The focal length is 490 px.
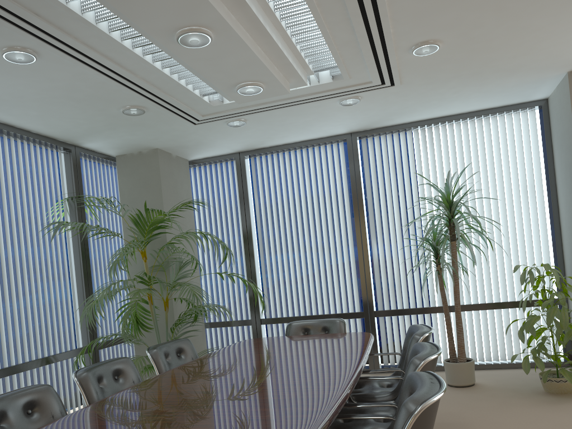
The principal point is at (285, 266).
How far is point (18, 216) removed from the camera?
4825 mm

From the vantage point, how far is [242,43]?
3.10 m

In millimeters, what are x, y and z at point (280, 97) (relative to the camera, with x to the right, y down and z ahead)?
(-50, -1606, 4669)

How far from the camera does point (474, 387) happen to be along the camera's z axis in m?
5.12

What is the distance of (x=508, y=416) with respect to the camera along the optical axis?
13.5ft

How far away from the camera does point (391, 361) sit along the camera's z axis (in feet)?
20.5

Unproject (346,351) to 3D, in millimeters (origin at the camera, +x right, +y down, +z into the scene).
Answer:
(458, 642, 3754)

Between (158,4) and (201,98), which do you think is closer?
(158,4)

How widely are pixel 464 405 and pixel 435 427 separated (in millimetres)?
651

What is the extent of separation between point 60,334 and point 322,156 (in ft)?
12.5

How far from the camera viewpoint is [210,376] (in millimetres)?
3314

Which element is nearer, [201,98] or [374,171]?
[201,98]

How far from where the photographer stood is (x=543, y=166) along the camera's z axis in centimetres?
573

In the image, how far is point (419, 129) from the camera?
6108 millimetres

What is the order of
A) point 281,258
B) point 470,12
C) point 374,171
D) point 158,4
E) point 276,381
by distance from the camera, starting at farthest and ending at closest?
point 281,258
point 374,171
point 470,12
point 276,381
point 158,4

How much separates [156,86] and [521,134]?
13.6 feet

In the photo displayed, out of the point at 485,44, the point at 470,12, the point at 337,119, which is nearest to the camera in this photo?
the point at 470,12

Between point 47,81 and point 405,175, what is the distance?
13.4 feet

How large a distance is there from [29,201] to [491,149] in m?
5.14

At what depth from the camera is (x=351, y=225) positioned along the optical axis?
20.9ft

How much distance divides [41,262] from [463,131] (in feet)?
16.5

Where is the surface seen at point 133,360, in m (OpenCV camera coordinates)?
(-1.46, 0.89, 4.71)

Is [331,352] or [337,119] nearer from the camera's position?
[331,352]
